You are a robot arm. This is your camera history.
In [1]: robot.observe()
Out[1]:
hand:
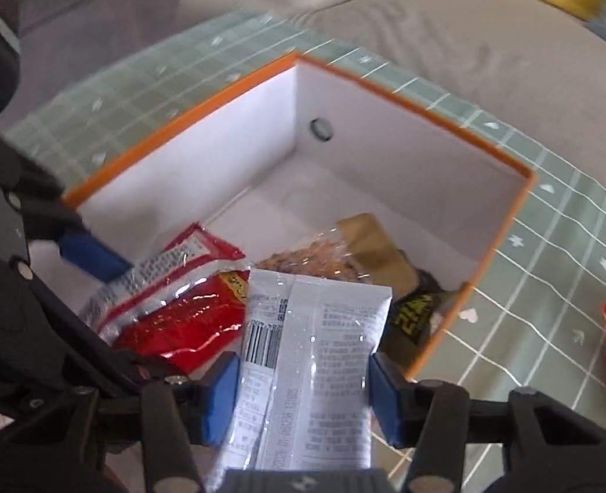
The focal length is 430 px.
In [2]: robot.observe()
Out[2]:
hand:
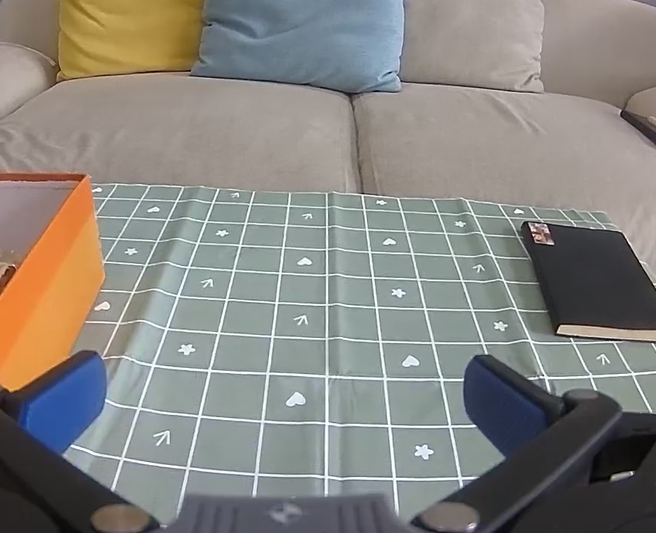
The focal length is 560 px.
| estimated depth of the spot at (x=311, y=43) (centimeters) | 106.4 |
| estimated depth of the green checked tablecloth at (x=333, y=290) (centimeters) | 54.5 |
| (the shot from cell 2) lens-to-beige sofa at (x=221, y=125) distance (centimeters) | 86.8 |
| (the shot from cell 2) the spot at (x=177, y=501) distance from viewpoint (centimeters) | 33.4 |
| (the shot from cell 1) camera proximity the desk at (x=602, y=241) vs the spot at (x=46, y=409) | spot at (x=46, y=409) |
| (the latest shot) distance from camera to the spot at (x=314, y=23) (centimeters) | 105.9 |
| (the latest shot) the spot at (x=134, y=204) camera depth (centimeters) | 66.6 |
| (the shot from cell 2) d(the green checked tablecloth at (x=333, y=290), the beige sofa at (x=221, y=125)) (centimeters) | 44.3 |
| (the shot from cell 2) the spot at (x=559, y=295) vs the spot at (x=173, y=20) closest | spot at (x=559, y=295) |
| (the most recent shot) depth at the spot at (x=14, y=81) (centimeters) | 107.0 |
